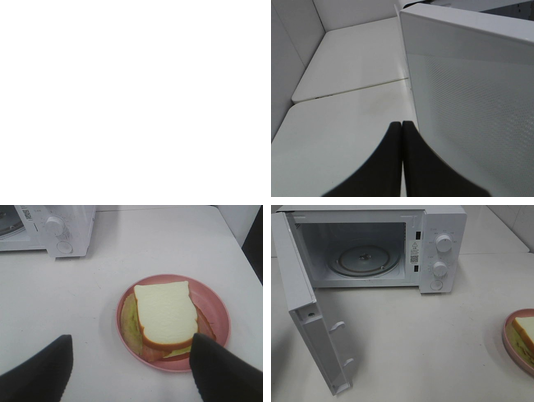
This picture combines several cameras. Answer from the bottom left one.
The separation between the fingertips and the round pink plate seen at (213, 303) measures 0.334 m.
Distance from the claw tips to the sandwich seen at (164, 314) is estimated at 0.244 m.
